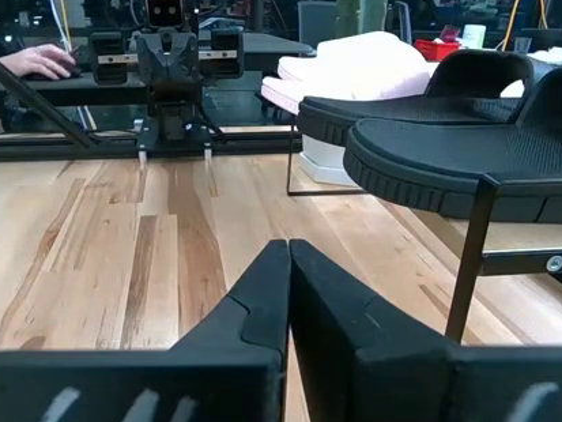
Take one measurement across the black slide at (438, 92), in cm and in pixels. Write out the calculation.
Real size: about 15.2 cm
Opposite edges: (299, 111), (539, 79)
Size in pixels = sqrt((539 - 299)^2 + (111 - 79)^2) = 242 px
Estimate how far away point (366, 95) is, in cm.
34.8
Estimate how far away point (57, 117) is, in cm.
69.9
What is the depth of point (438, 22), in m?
3.885
